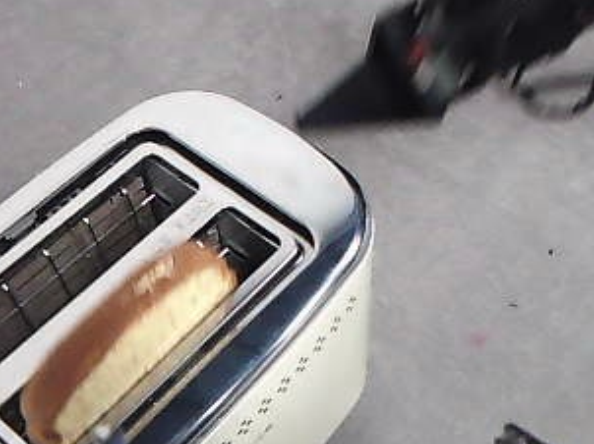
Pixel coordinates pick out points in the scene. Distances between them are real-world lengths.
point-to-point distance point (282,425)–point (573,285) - 26.1 centimetres
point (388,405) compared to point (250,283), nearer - point (250,283)
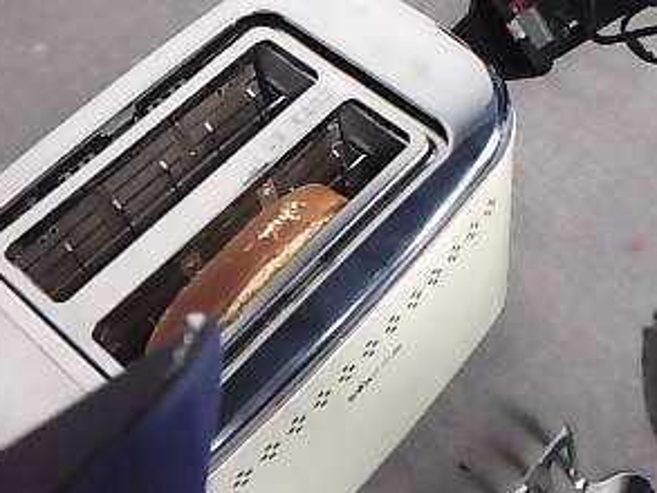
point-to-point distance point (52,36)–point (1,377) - 37.9 centimetres
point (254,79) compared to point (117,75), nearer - point (254,79)
